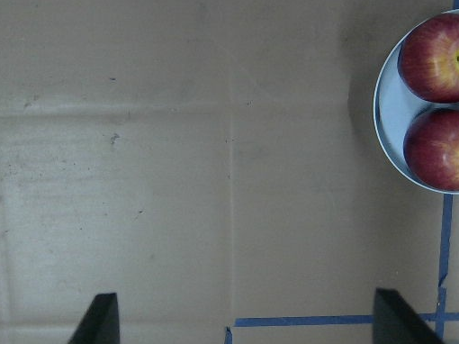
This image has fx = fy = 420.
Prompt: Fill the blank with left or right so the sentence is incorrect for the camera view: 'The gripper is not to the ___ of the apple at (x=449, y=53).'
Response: left

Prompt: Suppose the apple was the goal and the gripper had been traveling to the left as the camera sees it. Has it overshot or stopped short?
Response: overshot

